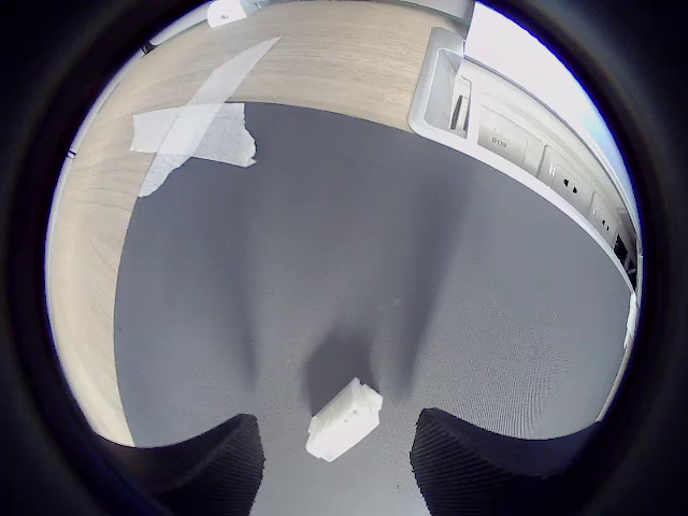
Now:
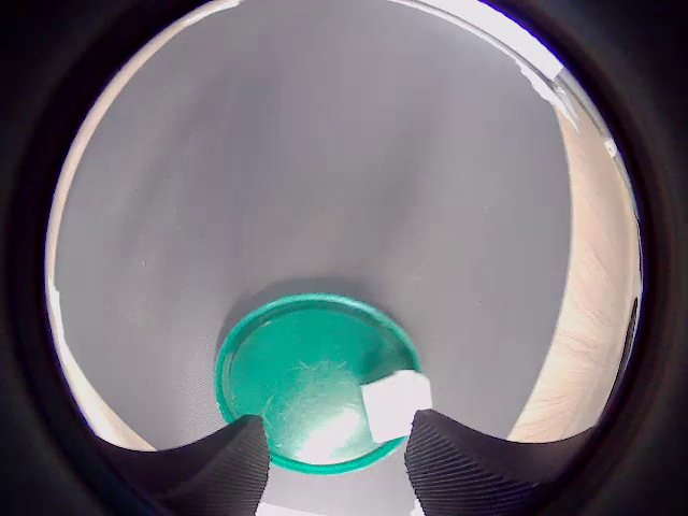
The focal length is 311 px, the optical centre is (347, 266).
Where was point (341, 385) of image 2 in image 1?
out of view
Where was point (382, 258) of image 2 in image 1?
out of view
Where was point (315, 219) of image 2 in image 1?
out of view
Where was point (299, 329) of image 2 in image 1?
out of view
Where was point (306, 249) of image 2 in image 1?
out of view
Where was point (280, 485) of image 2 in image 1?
out of view
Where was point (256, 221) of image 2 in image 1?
out of view
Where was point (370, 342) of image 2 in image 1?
out of view
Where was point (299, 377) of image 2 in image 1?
out of view
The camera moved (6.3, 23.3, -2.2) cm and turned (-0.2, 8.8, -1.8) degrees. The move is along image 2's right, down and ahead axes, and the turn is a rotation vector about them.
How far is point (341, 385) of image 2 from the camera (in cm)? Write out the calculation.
Same point in image 1: out of view, so can't triangulate
Depth ≈ 11.2 cm
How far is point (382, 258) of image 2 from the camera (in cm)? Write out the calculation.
Same point in image 1: out of view, so can't triangulate
Depth ≈ 11.8 cm
